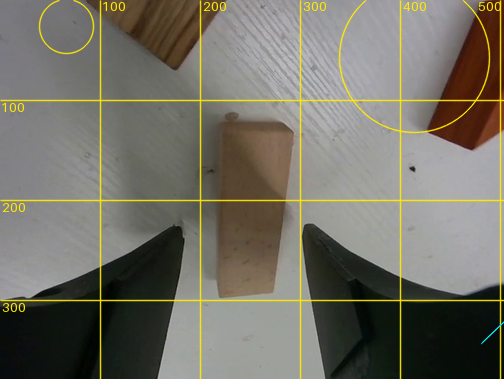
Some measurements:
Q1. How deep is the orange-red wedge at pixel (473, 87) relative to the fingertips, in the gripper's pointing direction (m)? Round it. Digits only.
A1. 0.04

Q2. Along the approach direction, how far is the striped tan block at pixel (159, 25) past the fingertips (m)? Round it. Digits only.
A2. 0.01

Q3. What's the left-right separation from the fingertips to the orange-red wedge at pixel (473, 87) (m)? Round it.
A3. right by 0.10

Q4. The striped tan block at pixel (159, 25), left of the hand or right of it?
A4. left

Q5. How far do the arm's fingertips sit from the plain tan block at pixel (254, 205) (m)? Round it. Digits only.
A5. 0.02

